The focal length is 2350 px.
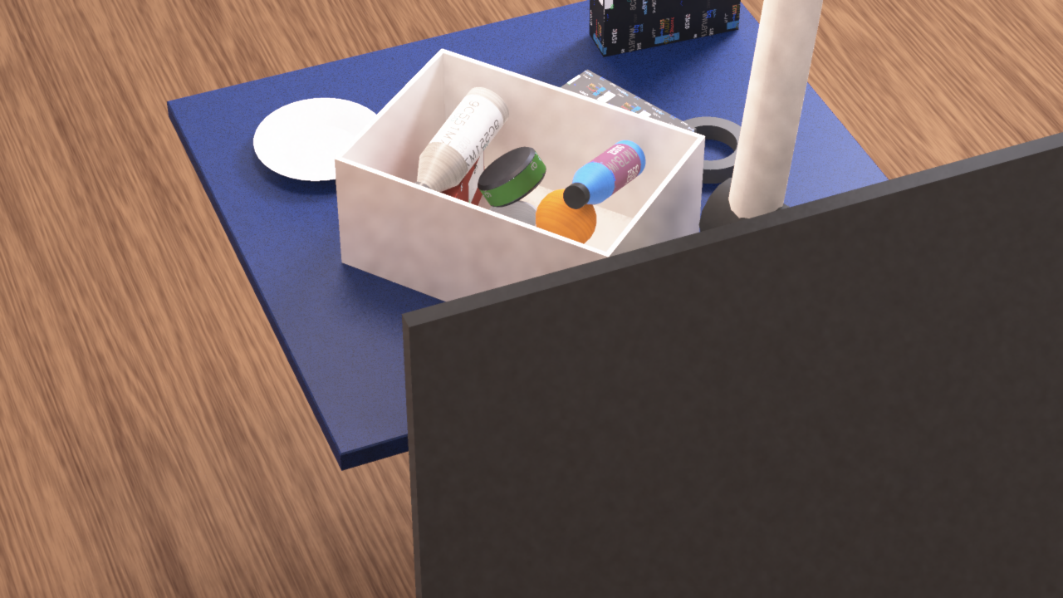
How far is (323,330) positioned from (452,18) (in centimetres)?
194.3

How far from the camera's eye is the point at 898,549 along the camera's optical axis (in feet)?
9.11

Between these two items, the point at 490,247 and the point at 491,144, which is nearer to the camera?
the point at 490,247

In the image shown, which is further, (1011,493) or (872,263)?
(1011,493)

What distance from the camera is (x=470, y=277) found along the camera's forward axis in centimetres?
289.9

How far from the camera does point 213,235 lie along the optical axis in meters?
4.25

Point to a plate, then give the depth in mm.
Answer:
(309, 136), 3191 mm

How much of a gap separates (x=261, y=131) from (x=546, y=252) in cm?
55.8

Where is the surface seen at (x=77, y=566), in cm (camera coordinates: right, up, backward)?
(-70.8, -41.7, -366.9)

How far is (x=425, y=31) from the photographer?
4720mm

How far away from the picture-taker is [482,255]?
2.86 meters

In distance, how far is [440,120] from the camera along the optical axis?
10.218 feet

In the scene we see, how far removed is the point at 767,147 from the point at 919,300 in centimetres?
35.6

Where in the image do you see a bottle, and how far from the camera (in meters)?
[462, 139], 2.932 meters

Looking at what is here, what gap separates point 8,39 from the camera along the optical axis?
4.70 metres

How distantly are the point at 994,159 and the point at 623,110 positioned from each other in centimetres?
66.4

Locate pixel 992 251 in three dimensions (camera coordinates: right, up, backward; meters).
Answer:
(0.489, 0.051, -2.493)

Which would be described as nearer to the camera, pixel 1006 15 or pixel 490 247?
pixel 490 247

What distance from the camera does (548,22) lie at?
133.61 inches
